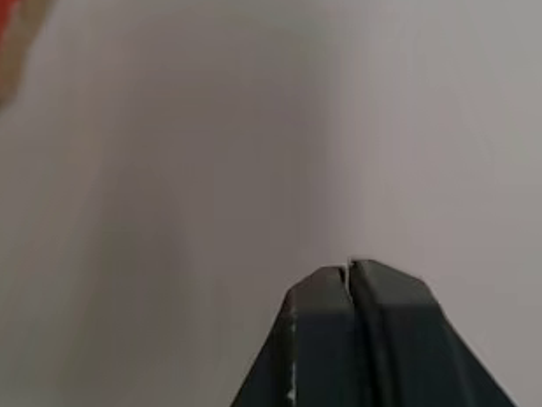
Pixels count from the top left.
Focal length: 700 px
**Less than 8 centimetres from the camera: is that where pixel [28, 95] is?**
no

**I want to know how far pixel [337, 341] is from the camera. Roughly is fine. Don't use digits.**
seven centimetres

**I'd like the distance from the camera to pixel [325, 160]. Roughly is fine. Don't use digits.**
fifteen centimetres

